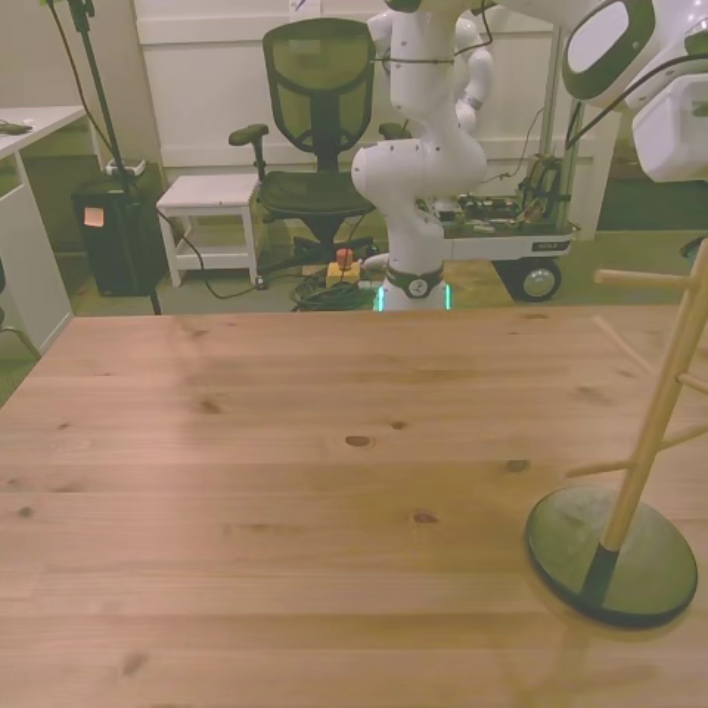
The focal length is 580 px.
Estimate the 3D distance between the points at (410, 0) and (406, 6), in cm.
1.2
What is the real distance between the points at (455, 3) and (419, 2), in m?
0.059
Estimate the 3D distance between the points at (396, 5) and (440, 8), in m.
0.070
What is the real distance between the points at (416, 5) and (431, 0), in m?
0.022
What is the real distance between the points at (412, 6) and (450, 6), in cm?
6.3
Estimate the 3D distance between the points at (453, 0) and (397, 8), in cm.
8.3
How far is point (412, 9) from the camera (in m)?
0.852
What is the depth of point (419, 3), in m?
0.843
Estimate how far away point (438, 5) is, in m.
0.852
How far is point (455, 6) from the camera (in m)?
0.864
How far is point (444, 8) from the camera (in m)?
0.862
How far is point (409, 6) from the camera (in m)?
0.843
